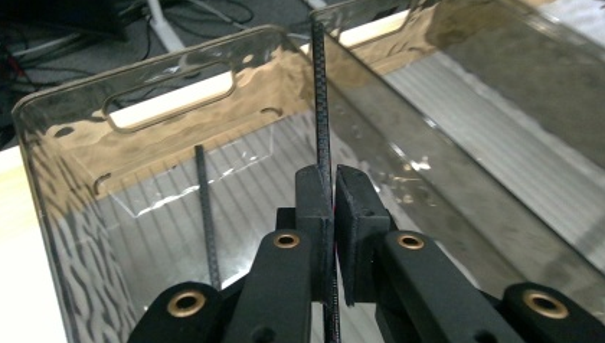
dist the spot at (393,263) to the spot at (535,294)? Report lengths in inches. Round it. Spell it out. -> one inch
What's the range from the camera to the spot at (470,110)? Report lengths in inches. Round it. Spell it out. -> eleven inches
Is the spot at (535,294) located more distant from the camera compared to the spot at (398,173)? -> no
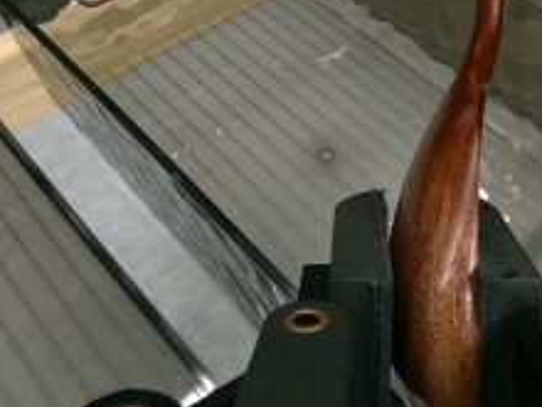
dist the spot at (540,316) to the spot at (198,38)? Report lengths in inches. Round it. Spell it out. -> eleven inches
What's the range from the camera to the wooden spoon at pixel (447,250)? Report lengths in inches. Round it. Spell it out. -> three inches
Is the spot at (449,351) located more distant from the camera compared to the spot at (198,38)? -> no
